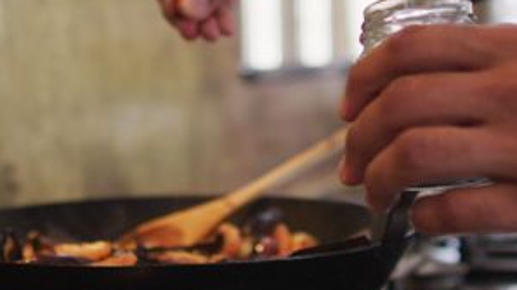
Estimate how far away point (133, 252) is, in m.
1.051
